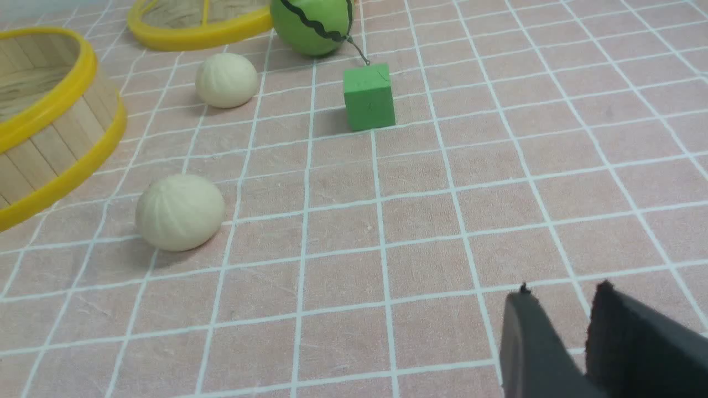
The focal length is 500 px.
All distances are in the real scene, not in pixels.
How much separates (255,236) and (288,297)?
2.31 inches

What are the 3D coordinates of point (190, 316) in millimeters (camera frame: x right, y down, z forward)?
(-100, 62, 290)

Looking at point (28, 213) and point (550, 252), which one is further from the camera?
point (28, 213)

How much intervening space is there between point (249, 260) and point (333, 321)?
75mm

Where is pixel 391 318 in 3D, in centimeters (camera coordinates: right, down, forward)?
(1.5, 5.9, 26.7)

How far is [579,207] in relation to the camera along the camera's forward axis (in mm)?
304

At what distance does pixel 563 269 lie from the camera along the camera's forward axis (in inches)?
10.77

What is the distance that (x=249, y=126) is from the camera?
426 millimetres

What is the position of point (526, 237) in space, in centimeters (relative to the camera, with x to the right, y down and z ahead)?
(9.4, 1.7, 29.3)

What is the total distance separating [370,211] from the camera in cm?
32.9

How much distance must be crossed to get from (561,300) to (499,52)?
27.0 centimetres

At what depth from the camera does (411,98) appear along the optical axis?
1.384 ft

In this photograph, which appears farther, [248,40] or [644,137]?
[248,40]

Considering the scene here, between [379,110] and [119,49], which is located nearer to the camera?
[379,110]

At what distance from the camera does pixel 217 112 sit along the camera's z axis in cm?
45.2

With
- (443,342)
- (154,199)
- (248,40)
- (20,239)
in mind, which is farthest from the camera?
(248,40)

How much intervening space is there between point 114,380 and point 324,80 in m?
0.302

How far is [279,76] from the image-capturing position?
19.01 inches

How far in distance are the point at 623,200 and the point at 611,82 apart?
0.135 meters

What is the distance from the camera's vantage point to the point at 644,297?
254 millimetres

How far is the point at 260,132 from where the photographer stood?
41.8 centimetres

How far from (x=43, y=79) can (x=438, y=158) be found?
1.308 feet

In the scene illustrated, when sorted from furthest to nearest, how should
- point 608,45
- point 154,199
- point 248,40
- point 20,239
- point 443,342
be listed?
point 248,40
point 608,45
point 20,239
point 154,199
point 443,342
